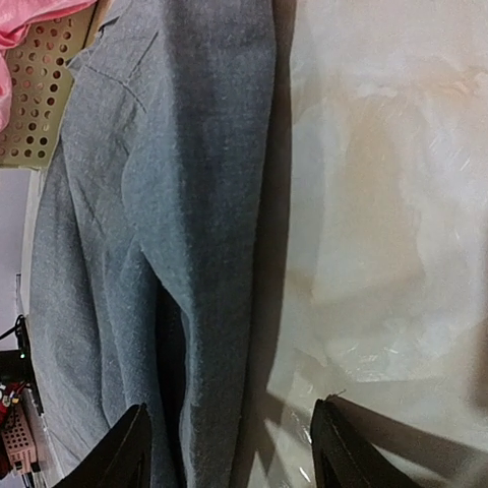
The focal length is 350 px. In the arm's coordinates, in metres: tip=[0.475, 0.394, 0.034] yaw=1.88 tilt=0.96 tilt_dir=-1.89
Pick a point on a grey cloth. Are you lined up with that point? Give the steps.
Grey cloth: pixel (147, 221)
Spot straight below the gripper: (285, 399)
Error right in the picture ≈ -0.021 m
Error up in the picture ≈ 0.060 m
Picture right, in the arm's axes = (cos(yaw), sin(yaw)) = (cos(1.88), sin(1.88)) = (-0.304, 0.953)
Picture up, in the arm's axes = (-sin(yaw), cos(yaw)) = (-0.953, -0.304)
Move = error right × picture right + error up × picture up = -0.021 × (-0.304, 0.953) + 0.060 × (-0.953, -0.304) = (-0.051, -0.038) m
New position = tip + move = (0.475, 0.394) + (-0.051, -0.038) = (0.424, 0.356) m
Length of the move = √((-0.051)² + (-0.038)²) = 0.064 m
Lined up (within 0.02 m)? 0.064 ≥ 0.02, so no
